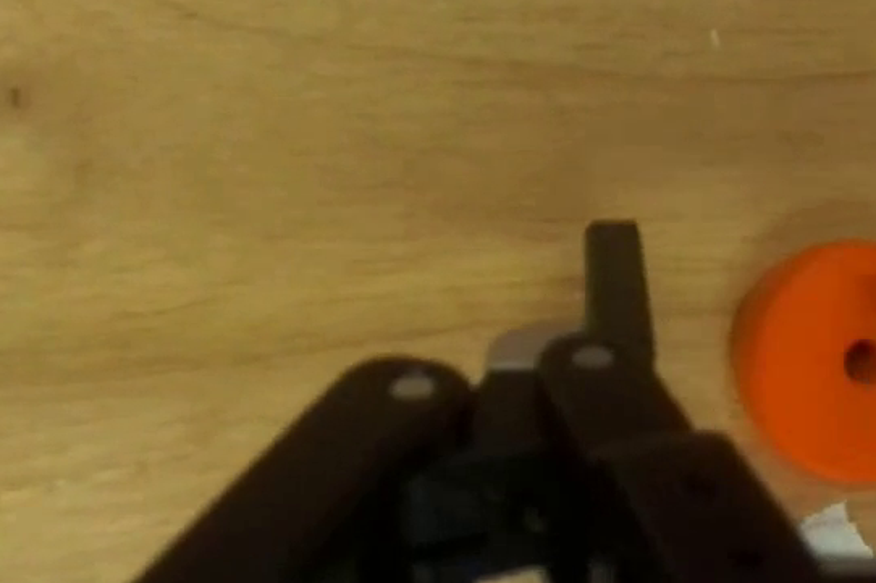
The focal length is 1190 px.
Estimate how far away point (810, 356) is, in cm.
17.8
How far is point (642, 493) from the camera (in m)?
0.096
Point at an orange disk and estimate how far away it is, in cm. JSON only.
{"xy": [826, 385], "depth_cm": 17.8}
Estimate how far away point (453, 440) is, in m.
0.114
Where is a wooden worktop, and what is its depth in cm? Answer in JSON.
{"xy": [333, 110], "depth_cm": 17.6}
